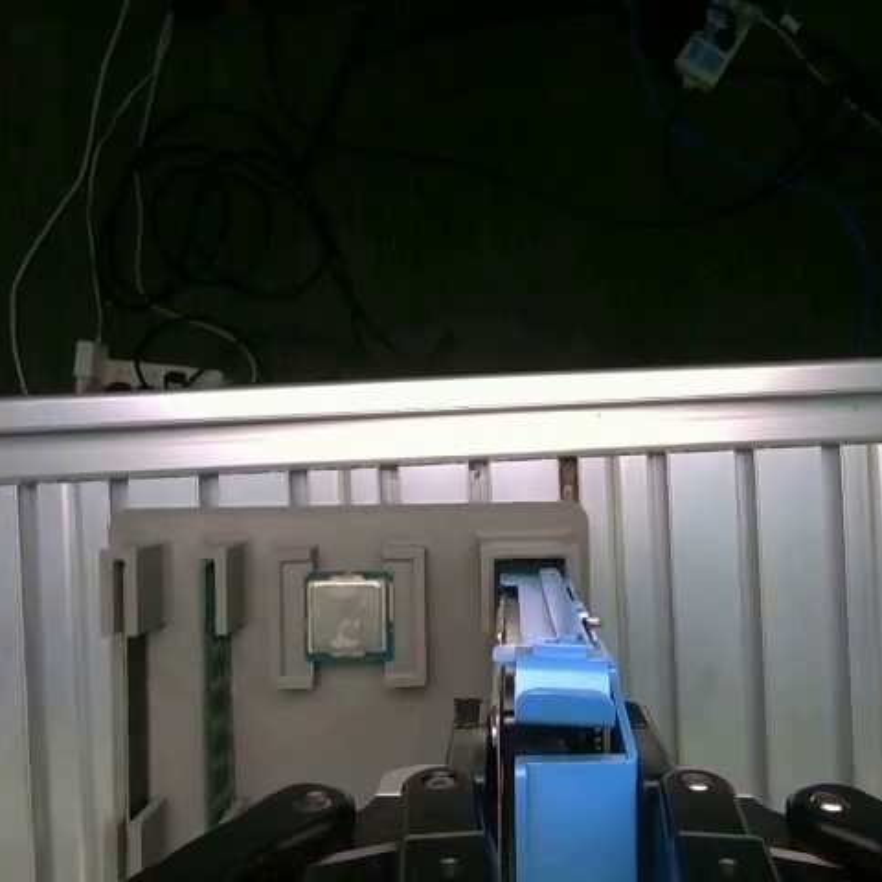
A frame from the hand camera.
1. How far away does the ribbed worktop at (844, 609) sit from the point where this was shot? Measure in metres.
I'd say 0.330 m.
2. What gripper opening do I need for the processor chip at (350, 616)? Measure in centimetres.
I'd say 3.5 cm.
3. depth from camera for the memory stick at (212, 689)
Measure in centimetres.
Its depth is about 29.2 cm.
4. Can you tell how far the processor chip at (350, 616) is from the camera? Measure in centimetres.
It's about 30.2 cm away.
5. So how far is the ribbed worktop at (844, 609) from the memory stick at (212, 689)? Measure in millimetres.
About 277 mm, straight-line.
